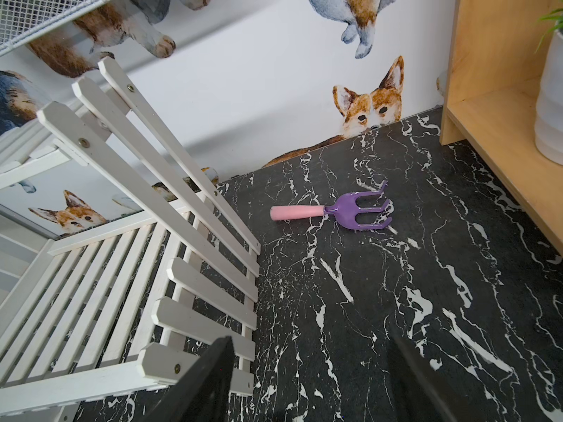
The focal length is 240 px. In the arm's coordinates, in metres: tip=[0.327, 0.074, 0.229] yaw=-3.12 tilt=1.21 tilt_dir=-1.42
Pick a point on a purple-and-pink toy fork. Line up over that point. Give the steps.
Purple-and-pink toy fork: at (334, 211)
Spot straight below the gripper: (376, 404)
Gap right in the image: about -0.027 m
Gap up in the image: about 0.245 m
Image right, in the arm's axes = (cos(yaw), sin(yaw)) = (cos(-3.12), sin(-3.12)) = (-1.000, -0.022)
Image up, in the arm's axes = (-sin(yaw), cos(yaw)) = (0.022, -1.000)
Move = gap right * image right + gap up * image up = -0.027 * (-1.000, -0.022) + 0.245 * (0.022, -1.000) = (0.032, -0.244) m
Target = tip + move = (0.327, 0.074) + (0.032, -0.244) = (0.359, -0.170) m
Distance to move = sqrt(0.032^2 + (-0.244)^2) = 0.246 m
Already lined up (within 0.02 m)? 0.246 >= 0.02, so no
